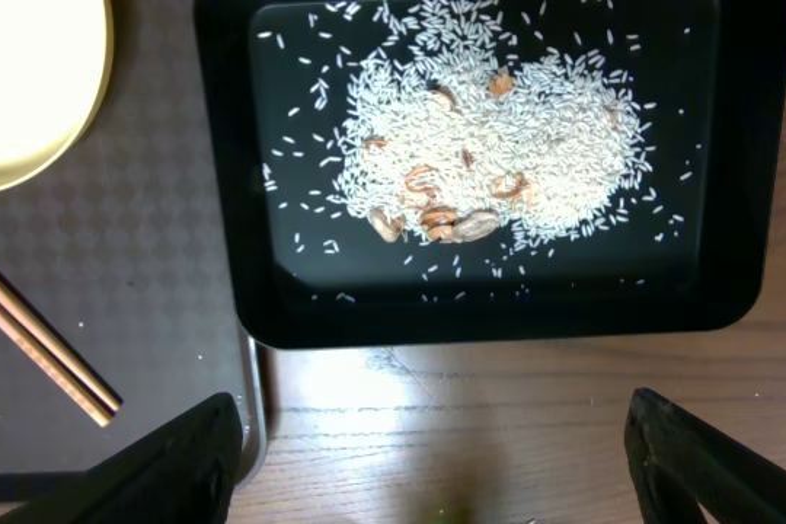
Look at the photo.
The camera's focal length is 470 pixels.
(1) by how far is the yellow plate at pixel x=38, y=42 above or below the gripper axis in the wrist cam image
Roughly is fine.
Solution: Up by 7 centimetres.
(2) Before grasping the black tray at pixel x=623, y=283, should you move the gripper right? Answer yes or no.
Solution: Yes.
(3) Along the line the hand is pointing, how far ahead of the fingertips does the black tray lie? Roughly is fine.
Solution: About 18 centimetres.
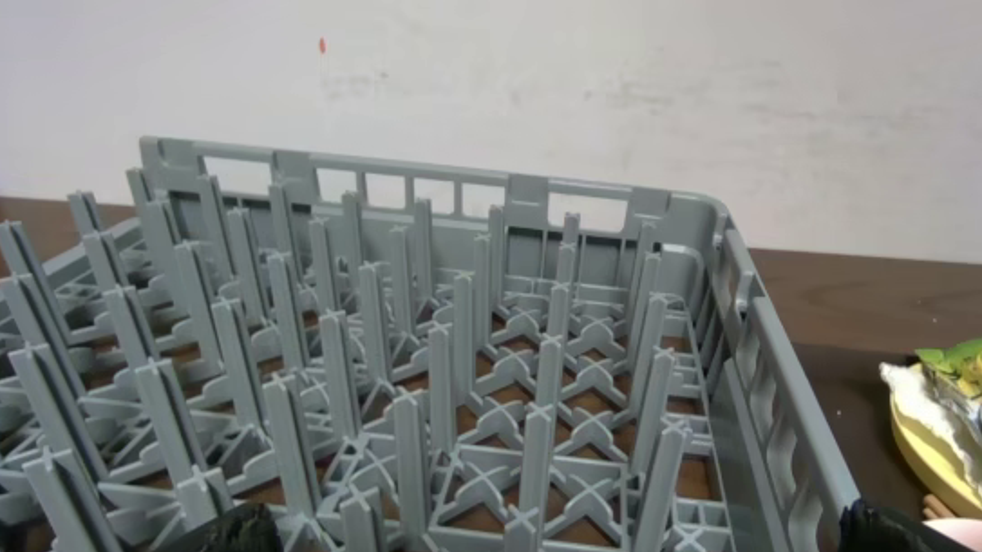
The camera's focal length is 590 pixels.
(4) Before grasping the yellow plate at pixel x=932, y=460, should you move the gripper right? Answer yes or no.
Solution: Yes.
(5) Along the line the hand is pointing, how far ahead of the fingertips does the yellow plate lie? Roughly is fine.
Solution: About 19 centimetres.
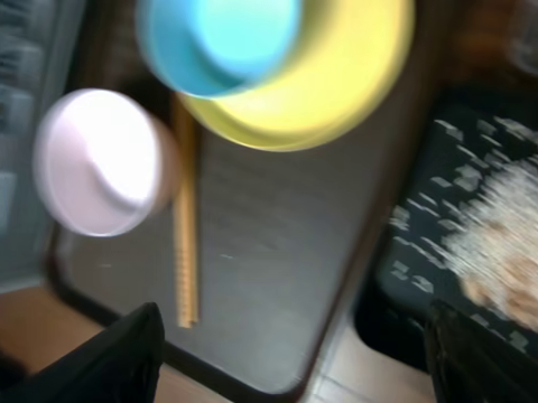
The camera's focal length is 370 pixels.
(6) Before grasping the light-blue bowl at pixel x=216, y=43, should you move the gripper right? Answer yes or no.
Solution: No.
(7) Along the line the hand is pointing, how far ahead of the fingertips does the light-blue bowl lie? Roughly is fine.
Solution: About 26 centimetres.
